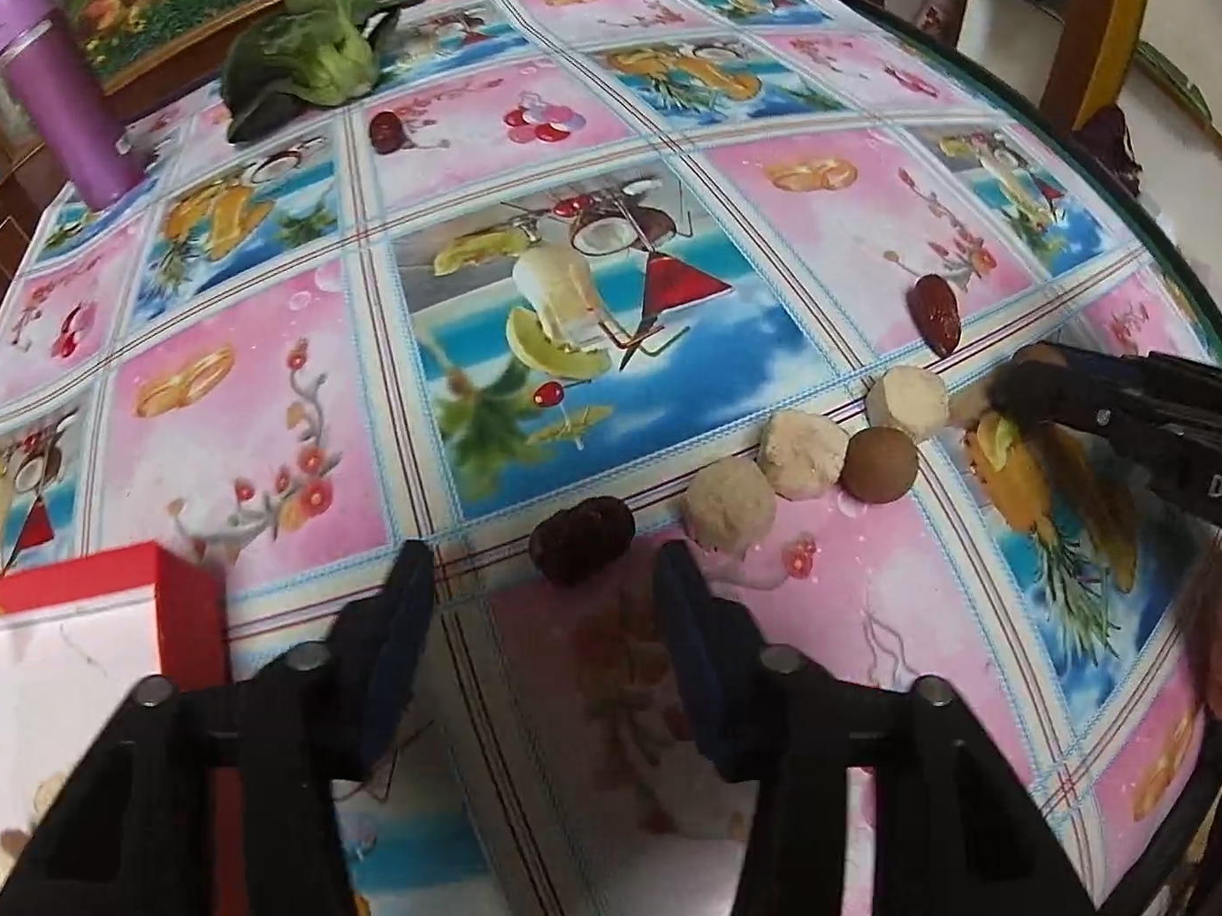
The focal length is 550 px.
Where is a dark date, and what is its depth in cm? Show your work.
Location: (580, 541)
Opposite edges: (538, 571), (628, 508)
Apparent span = sqrt((628 - 538)**2 + (571 - 508)**2) = 110 px
Actual span ~ 2.7 cm
Depth = focal length * actual span / apparent span = 550 * 2.7 / 110 = 13.5 cm
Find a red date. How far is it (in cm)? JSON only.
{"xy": [934, 316], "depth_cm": 15.3}
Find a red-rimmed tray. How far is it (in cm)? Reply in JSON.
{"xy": [185, 597], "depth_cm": 11.7}
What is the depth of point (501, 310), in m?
0.185
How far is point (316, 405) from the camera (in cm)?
17.3
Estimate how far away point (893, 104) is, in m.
0.251
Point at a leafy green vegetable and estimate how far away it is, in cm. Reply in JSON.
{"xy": [309, 53], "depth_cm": 25.4}
